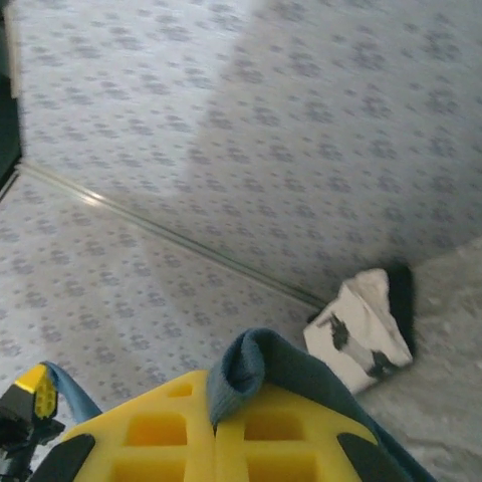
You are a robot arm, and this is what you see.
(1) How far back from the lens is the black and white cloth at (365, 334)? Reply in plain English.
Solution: Estimated at 83.2 cm.
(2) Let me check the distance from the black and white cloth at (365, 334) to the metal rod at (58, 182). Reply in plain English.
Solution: Best guess: 81.9 cm.
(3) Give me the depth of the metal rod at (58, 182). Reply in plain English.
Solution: The camera is 100.5 cm from the metal rod at (58, 182).
